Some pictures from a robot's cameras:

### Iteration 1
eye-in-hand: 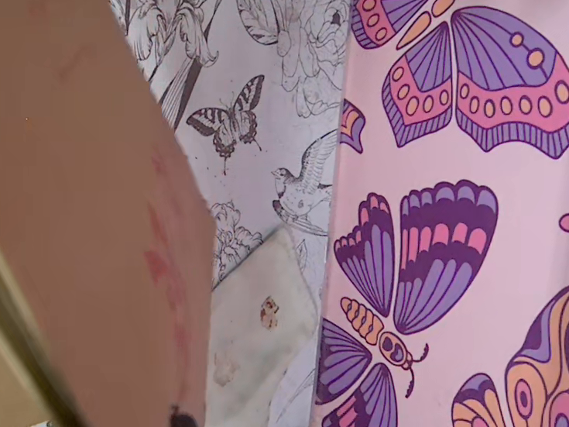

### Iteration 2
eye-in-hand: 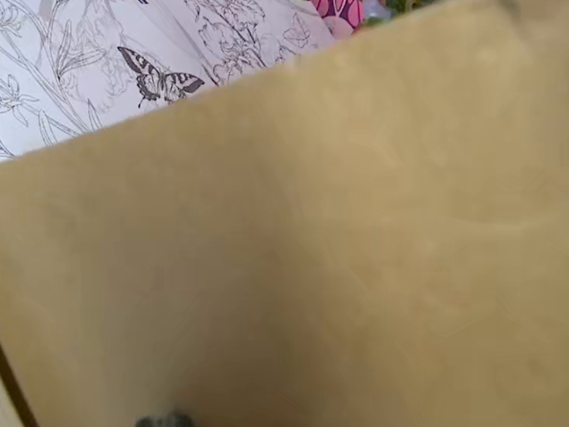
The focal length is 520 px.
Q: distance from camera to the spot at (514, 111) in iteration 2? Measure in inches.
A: 2.2 in

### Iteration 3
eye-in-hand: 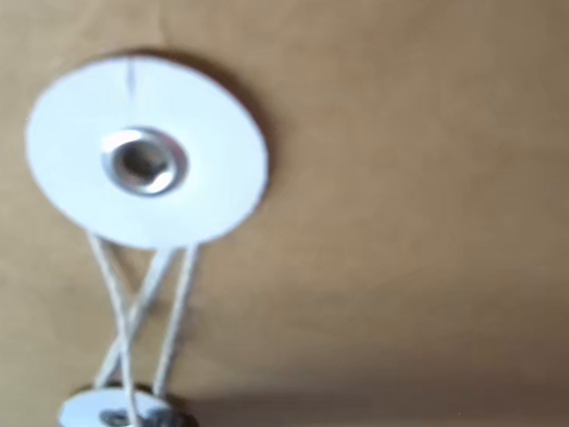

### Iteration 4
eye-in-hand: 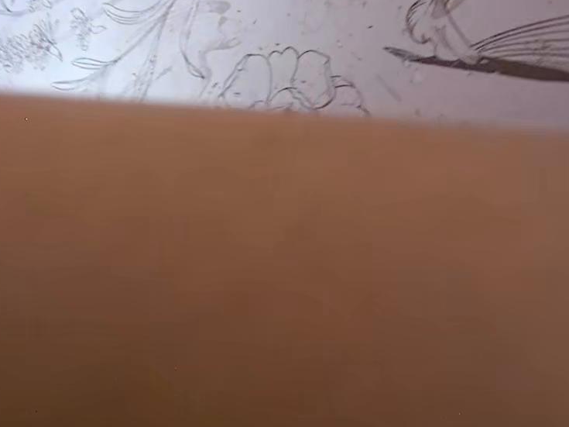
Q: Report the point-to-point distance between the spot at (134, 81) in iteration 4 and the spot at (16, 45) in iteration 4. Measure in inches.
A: 6.3 in
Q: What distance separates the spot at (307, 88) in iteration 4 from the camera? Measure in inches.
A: 12.7 in
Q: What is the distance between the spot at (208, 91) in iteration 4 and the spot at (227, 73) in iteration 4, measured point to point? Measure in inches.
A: 0.7 in
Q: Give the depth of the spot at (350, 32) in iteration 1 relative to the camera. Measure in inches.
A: 23.2 in
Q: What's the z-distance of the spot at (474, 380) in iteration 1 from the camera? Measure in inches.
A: 22.4 in
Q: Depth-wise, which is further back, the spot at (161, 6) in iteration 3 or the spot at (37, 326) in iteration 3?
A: The spot at (37, 326) in iteration 3
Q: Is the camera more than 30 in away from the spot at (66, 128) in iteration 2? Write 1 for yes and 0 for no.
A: 0
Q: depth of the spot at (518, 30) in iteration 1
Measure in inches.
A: 19.8 in
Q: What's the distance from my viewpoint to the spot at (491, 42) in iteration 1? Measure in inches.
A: 20.4 in
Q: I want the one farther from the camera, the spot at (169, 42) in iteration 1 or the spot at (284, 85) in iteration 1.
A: The spot at (284, 85) in iteration 1
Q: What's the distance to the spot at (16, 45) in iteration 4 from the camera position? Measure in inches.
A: 17.3 in
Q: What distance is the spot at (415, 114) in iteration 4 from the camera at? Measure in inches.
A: 11.8 in
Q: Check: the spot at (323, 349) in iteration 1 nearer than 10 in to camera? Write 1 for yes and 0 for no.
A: 0
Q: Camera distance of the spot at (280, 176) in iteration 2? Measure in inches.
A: 2.7 in
